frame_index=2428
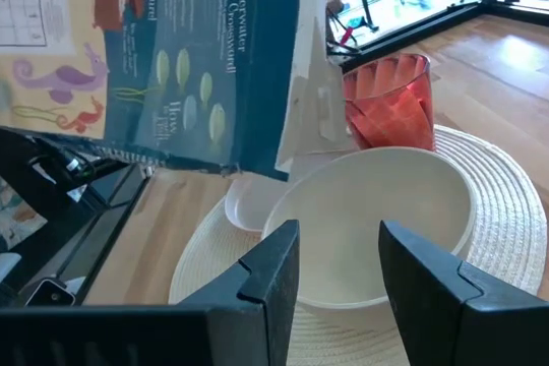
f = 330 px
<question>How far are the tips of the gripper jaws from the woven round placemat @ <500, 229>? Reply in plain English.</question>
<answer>roughly 0.205 metres</answer>
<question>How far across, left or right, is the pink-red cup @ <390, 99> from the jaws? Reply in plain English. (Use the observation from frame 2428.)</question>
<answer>Approximately 0.051 metres right.</answer>
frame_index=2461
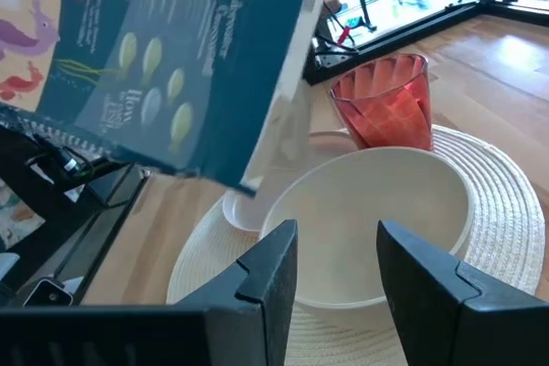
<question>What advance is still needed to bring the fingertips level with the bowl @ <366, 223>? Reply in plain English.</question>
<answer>Roughly 0.163 metres.</answer>
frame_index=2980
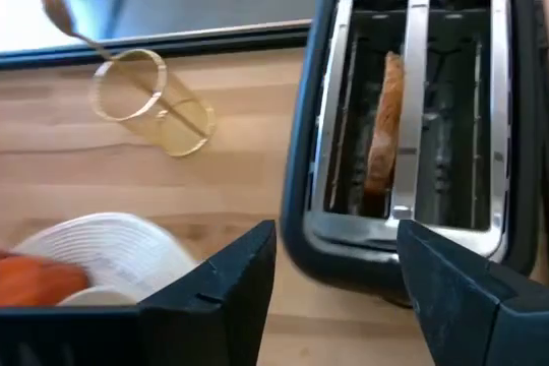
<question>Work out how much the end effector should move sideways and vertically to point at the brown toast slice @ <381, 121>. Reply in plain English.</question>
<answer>It needs 0.026 metres right and 0.023 metres up.</answer>
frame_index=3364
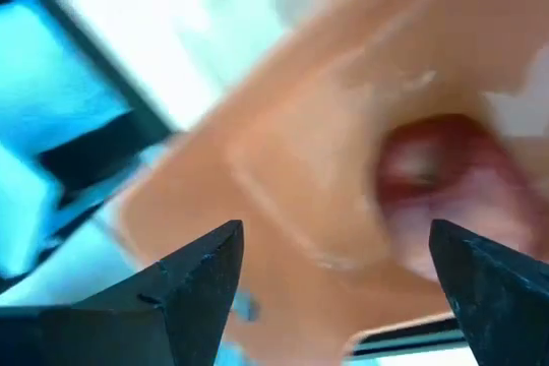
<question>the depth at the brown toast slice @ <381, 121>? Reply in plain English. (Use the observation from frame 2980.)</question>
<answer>It's about 0.182 metres away.</answer>
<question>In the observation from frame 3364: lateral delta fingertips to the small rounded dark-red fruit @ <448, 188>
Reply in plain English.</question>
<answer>I'd say 0.044 metres right.</answer>
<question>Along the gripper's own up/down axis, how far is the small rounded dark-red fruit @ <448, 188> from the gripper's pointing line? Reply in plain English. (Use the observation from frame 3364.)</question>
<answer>0.006 metres up in the wrist view.</answer>
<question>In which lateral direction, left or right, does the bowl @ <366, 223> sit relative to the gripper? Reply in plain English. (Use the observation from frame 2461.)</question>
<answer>That's right.</answer>
